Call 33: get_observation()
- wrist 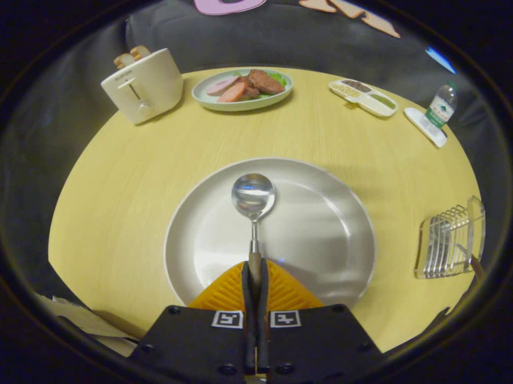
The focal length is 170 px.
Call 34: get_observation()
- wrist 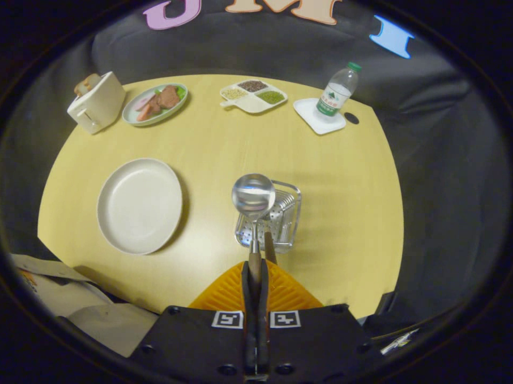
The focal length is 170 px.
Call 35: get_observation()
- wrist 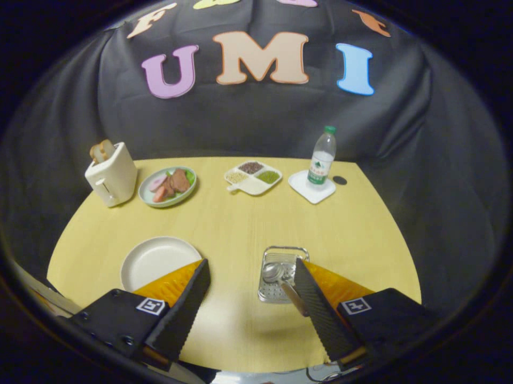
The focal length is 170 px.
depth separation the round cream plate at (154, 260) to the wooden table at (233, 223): 0.108 m.
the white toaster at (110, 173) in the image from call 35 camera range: 0.408 m.
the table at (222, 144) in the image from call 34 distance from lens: 0.376 m.
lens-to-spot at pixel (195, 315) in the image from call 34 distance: 0.057 m.
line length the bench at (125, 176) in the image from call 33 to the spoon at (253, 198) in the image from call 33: 0.256 m.
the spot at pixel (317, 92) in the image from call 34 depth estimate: 0.491 m.
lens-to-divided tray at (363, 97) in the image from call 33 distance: 0.294 m.
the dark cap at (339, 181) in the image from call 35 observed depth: 0.570 m.
